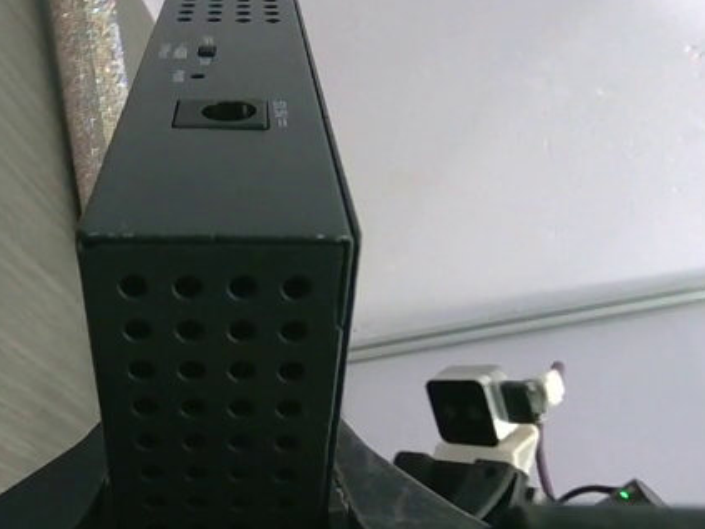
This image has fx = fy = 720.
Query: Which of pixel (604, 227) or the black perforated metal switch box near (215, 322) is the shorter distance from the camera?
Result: The black perforated metal switch box near (215, 322) is closest.
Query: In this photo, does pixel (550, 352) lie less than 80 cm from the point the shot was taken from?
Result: no
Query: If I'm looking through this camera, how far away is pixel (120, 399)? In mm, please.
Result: Estimated at 71 mm.
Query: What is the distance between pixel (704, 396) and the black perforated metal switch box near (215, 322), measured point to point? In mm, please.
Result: Somewhere around 1076 mm.
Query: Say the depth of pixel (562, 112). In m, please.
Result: That's 0.795 m.
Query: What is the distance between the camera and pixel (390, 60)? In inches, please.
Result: Roughly 27.8 in from the viewpoint.
